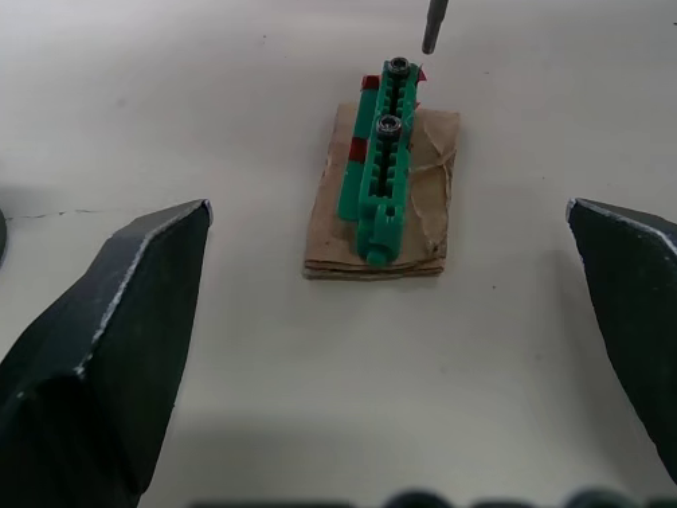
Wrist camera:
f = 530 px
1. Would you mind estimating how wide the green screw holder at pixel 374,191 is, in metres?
0.012m
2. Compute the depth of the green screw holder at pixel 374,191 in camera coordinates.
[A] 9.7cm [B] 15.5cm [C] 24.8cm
A
